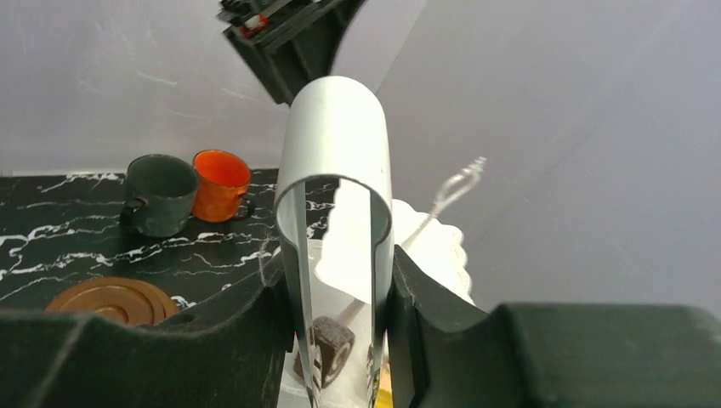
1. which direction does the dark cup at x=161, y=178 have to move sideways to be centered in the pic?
right
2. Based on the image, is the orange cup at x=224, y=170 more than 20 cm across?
no
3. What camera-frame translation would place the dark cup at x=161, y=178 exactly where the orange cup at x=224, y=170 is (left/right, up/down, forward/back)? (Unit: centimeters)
right by 6.3 cm, up by 2.0 cm and forward by 7.9 cm
